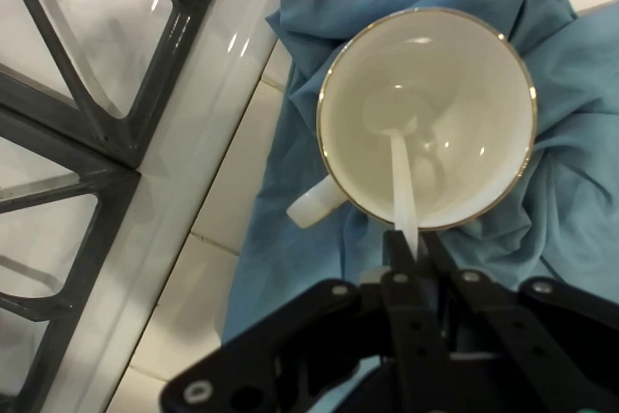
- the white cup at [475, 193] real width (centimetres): 9.3
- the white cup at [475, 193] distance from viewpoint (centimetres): 19.6
